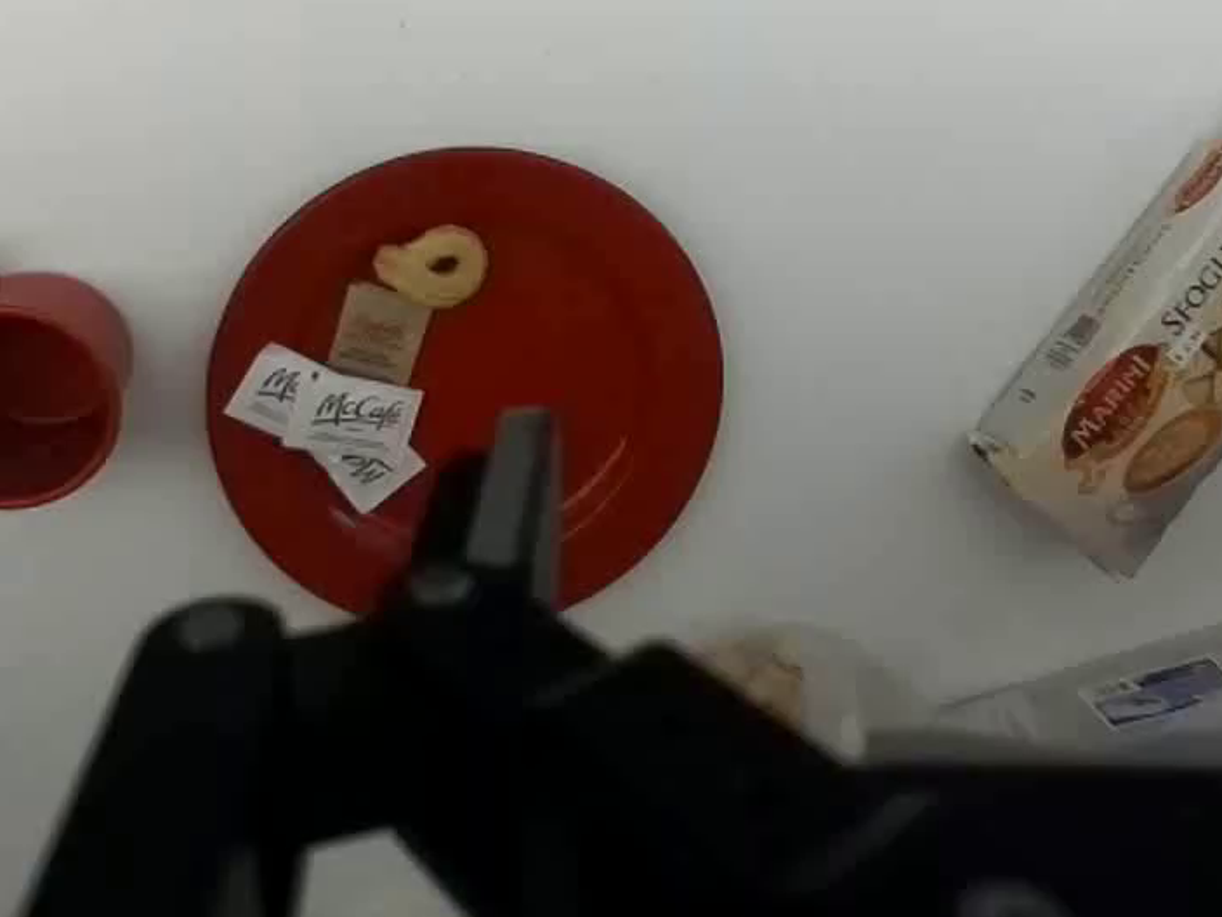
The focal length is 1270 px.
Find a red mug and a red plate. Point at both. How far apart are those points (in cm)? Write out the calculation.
Red mug: at (9, 374), depth ≈ 58.3 cm
Red plate: at (587, 339), depth ≈ 66.3 cm
Gap in the image plane ≈ 26.0 cm
Depth gap = 66.3 − 58.3 = 8.0 cm
Distance = √(gap in the image plane² + depth gap²) = √(26.0² + 8.0²) = 27.2 cm
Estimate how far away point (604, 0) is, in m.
0.616
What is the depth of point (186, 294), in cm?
61.4
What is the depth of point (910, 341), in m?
0.702
